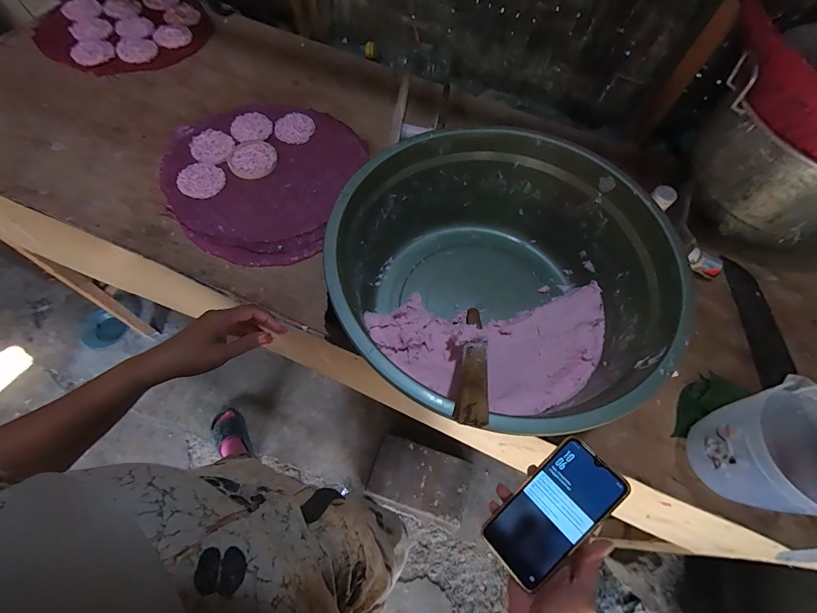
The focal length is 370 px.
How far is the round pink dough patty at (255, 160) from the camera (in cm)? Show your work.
Opposite edges: (227, 160), (277, 160)
Real span across the view ≈ 9.4 cm
Span in pixels = 277 - 227 = 50 px
Distance = focal length × real span / span in pixels = 370 × 9.4 / 50 = 69.6 cm
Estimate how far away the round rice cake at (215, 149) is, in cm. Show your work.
Opposite edges: (189, 145), (235, 145)
Real span across the view ≈ 8.6 cm
Span in pixels = 235 - 189 = 46 px
Distance = focal length × real span / span in pixels = 370 × 8.6 / 46 = 69.2 cm
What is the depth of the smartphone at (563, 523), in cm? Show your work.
Opposite edges: (602, 461), (502, 564)
Real span across the view ≈ 15.6 cm
Span in pixels = √((602 - 502)² + (564 - 461)²) = 144 px
Distance = focal length × real span / span in pixels = 370 × 15.6 / 144 = 40.1 cm
